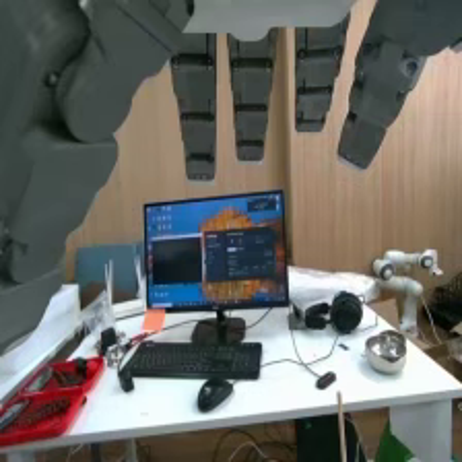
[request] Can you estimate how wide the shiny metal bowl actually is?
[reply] 11.1 centimeters
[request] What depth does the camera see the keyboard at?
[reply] 88.9 centimeters
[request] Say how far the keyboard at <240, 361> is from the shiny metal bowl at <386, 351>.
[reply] 43.1 centimeters
